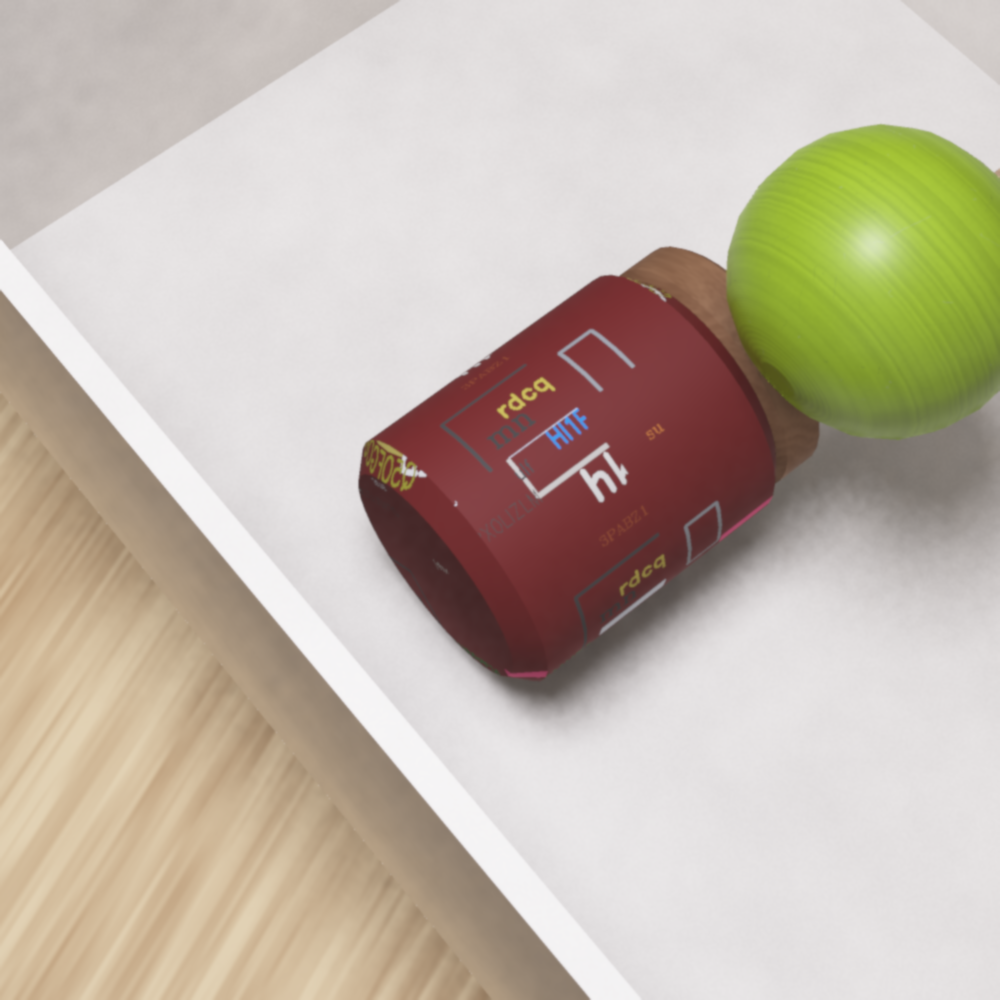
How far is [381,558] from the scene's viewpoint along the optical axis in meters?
0.52

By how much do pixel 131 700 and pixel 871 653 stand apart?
0.20 meters

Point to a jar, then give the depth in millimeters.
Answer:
[581, 464], 453 millimeters

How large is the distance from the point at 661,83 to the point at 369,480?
18.8cm

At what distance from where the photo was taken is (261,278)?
0.56 meters

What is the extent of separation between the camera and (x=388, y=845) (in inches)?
17.97

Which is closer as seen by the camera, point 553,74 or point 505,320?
point 505,320

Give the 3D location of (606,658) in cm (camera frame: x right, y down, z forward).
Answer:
(2.8, 4.2, 50.8)

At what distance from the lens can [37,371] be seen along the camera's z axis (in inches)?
17.94

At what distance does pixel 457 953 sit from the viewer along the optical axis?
1.553 ft

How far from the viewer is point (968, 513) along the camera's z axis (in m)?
0.53

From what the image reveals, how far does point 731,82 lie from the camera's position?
59.0 cm

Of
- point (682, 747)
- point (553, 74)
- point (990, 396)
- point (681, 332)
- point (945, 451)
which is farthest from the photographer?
point (553, 74)

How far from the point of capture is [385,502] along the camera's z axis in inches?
18.64

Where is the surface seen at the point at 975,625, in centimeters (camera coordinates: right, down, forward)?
(12.6, 3.3, 51.1)

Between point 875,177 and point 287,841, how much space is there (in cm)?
22.0

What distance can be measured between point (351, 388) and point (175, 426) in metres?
0.05

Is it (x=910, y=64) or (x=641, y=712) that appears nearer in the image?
(x=641, y=712)
